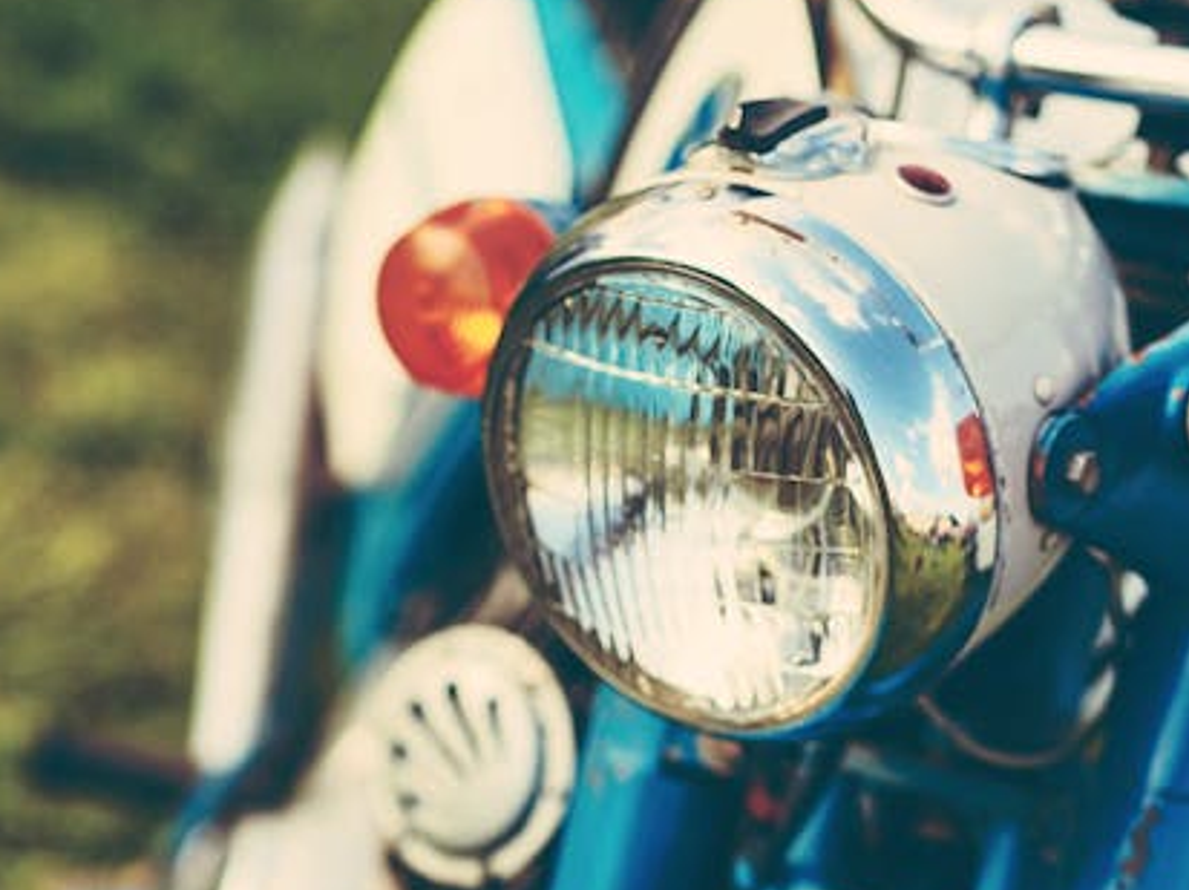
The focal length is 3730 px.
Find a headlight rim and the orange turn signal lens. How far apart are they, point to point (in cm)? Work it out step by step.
Headlight rim: at (804, 358), depth ≈ 114.3 cm
Orange turn signal lens: at (459, 289), depth ≈ 132.0 cm
Gap across the image ≈ 12.5 cm
Depth gap = 132.0 - 114.3 = 17.7 cm
Straight-line distance = √(gap across the image² + depth gap²) = √(12.5² + 17.7²) = 21.7 cm
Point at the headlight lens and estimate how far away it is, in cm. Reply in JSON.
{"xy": [689, 499], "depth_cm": 121.0}
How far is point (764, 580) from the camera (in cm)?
120.3
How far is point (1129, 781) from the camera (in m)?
1.277
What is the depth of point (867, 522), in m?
1.155
